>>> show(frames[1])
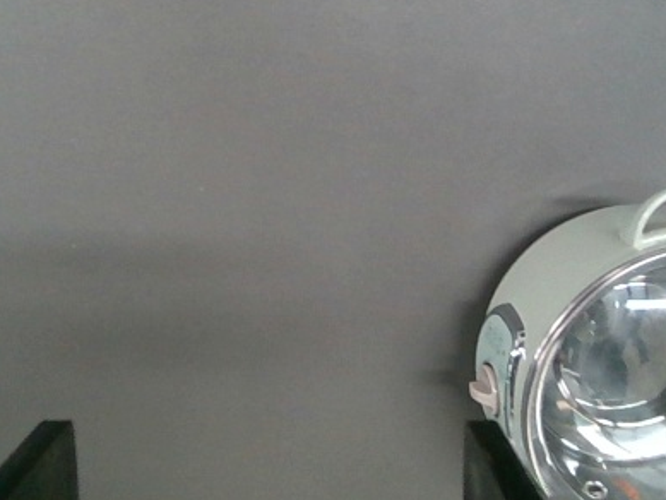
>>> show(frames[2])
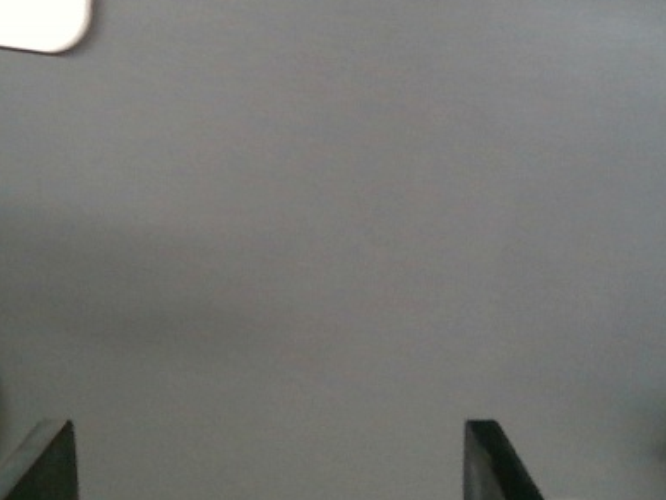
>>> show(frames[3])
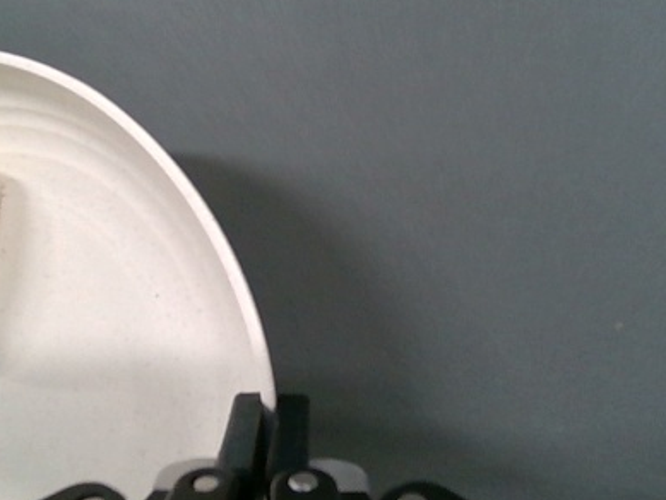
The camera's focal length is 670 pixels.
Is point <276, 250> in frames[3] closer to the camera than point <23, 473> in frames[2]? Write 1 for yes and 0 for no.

0

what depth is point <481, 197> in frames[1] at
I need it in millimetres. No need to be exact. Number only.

570

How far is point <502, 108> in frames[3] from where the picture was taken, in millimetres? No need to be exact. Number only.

209

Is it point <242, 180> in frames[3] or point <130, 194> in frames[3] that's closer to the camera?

point <130, 194> in frames[3]

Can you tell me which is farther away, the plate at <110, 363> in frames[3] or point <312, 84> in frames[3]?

point <312, 84> in frames[3]

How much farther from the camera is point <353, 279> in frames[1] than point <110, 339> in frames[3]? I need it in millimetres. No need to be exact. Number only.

405

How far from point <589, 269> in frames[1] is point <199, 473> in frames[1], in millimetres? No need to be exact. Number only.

397

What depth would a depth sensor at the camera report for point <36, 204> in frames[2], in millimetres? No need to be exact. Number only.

552

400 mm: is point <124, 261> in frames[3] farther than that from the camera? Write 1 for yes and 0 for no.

0

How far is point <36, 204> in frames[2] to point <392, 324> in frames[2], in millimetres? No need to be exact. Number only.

318

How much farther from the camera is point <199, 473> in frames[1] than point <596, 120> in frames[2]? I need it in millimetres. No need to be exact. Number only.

125

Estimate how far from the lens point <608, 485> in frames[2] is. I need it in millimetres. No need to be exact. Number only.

581

